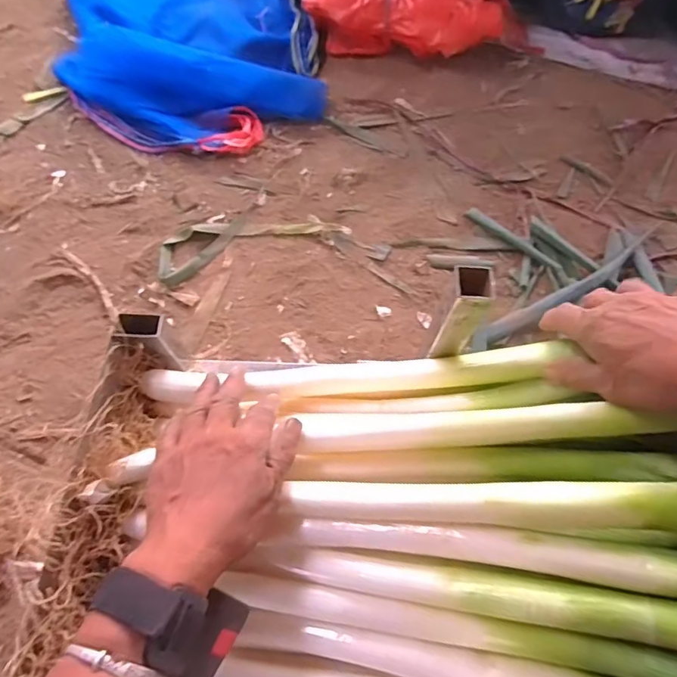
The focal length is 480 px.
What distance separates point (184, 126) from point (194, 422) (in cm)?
71.6

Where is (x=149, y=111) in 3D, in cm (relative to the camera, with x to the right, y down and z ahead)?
(-35.0, -42.0, 86.7)

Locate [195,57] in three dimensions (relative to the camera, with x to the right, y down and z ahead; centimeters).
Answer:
(-26.4, -51.7, 86.0)

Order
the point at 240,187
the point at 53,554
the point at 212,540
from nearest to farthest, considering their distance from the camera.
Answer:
the point at 212,540
the point at 53,554
the point at 240,187

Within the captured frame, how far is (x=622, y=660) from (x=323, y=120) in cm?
88.6

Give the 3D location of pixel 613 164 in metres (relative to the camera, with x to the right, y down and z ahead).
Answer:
(0.505, -0.321, 0.882)

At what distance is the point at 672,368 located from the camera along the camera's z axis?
0.855 feet

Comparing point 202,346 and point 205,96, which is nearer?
point 202,346

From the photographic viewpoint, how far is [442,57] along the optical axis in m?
0.959

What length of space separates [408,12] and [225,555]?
3.266 feet

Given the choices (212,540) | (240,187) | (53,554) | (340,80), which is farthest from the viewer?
(340,80)

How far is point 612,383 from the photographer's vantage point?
302 millimetres

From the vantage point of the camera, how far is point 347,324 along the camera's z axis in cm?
74.8

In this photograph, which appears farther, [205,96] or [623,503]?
[205,96]

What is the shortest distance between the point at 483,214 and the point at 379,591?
26.61 inches

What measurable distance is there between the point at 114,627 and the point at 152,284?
591 mm

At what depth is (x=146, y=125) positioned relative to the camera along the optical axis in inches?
34.13

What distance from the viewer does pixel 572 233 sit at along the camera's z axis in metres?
0.824

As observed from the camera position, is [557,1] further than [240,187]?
Yes

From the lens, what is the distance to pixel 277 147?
2.849ft

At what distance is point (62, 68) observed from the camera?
35.59 inches

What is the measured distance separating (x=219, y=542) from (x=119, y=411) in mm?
160

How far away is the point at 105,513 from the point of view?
1.106ft
